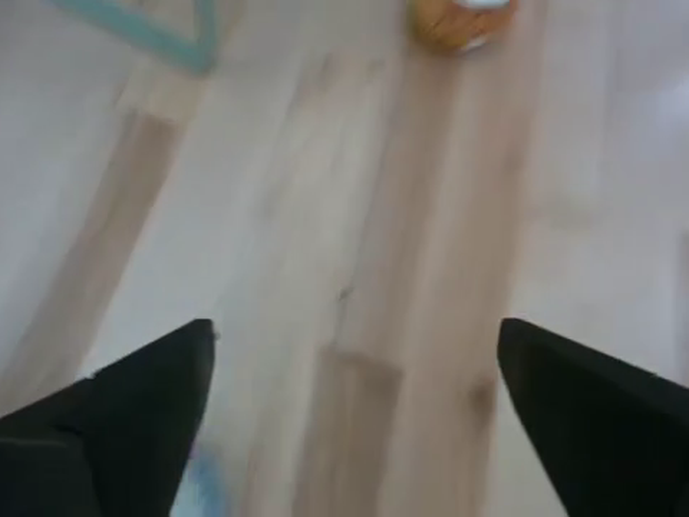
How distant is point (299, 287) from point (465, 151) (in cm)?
12.4

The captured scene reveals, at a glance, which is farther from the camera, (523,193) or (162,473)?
(523,193)

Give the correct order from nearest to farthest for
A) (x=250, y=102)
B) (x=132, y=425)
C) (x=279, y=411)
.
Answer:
1. (x=132, y=425)
2. (x=279, y=411)
3. (x=250, y=102)

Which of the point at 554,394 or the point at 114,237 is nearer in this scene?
the point at 554,394

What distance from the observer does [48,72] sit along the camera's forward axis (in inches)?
8.92

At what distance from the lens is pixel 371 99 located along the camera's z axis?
25.7 cm

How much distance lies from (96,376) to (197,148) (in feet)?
0.54

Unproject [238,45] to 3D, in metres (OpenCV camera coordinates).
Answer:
(-0.058, -0.117, 0.253)

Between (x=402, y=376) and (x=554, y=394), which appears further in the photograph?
(x=402, y=376)

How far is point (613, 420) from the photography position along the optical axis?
2.91 inches

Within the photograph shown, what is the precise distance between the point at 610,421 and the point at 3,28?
12.14 inches

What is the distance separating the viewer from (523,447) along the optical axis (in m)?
0.19

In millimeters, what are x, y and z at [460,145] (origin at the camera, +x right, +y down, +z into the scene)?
(62, -61, 256)

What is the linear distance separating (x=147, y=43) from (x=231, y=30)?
0.152 feet

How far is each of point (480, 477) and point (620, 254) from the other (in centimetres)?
14.1

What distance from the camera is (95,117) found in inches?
8.69

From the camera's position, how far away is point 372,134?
24.6cm

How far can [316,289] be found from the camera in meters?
0.20

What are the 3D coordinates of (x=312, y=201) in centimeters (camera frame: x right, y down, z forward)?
(-1.5, -2.7, 21.9)

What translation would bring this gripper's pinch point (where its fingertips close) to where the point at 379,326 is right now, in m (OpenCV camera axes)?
(0.011, 0.009, 0.089)

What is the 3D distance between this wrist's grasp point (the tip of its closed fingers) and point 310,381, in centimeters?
7.9

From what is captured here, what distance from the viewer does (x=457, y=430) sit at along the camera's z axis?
0.19 m

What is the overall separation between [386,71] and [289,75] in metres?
0.06

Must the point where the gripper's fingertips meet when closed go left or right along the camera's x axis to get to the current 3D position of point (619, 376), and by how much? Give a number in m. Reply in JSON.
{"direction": "right", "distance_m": 0.041}

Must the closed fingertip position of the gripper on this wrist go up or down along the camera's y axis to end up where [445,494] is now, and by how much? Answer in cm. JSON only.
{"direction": "down", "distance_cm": 6.8}

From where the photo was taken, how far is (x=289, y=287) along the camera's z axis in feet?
0.65

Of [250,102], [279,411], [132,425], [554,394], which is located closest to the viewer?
[132,425]
